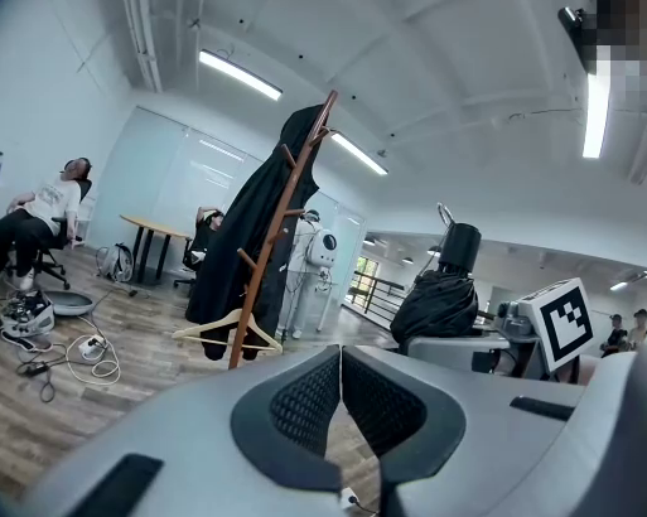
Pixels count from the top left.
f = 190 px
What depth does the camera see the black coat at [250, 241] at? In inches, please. Roughly 27 in
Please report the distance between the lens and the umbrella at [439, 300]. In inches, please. Roughly 7 in
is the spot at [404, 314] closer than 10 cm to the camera No
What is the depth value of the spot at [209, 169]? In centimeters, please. Roughly 297 cm
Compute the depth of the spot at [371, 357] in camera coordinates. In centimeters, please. Roughly 9 cm
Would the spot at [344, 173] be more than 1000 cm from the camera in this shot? No
